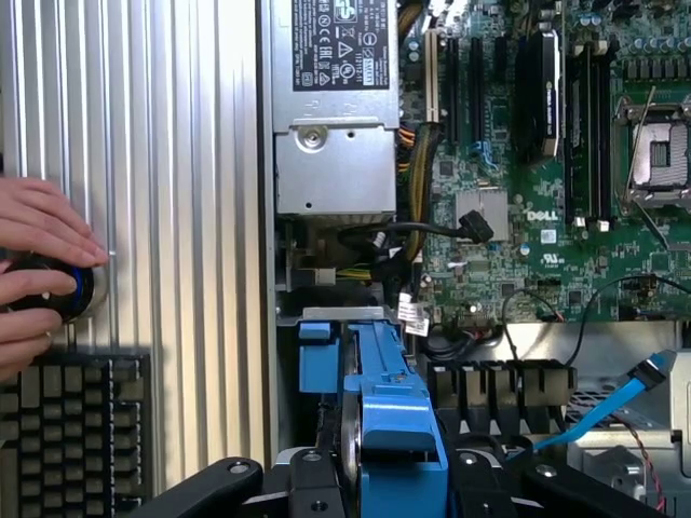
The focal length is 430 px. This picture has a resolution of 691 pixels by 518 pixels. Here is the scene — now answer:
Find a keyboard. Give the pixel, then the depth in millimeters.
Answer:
(65, 433), 366 millimeters

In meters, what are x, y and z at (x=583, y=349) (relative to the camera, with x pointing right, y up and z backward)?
(0.216, -0.077, -0.382)

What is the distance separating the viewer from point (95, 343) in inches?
15.70

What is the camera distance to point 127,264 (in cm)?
39.8

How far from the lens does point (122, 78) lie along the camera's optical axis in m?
0.396

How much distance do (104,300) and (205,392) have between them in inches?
5.09

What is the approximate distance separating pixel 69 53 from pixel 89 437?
0.353 meters

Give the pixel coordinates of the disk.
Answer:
(388, 414)

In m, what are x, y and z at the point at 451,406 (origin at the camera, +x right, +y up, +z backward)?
(0.075, -0.100, -0.297)

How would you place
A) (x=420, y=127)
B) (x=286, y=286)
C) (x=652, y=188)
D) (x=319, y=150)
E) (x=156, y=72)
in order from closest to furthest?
(x=319, y=150), (x=286, y=286), (x=420, y=127), (x=652, y=188), (x=156, y=72)

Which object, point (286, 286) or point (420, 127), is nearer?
point (286, 286)

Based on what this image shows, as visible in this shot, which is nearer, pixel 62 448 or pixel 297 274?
pixel 297 274

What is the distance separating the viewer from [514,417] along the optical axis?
294 millimetres

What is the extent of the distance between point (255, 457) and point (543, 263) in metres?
0.317

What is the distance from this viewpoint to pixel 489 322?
0.368 m

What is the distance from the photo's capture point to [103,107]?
1.302 ft

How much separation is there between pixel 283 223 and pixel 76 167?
0.904 feet

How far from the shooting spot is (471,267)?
1.215 feet

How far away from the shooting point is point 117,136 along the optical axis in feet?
1.302
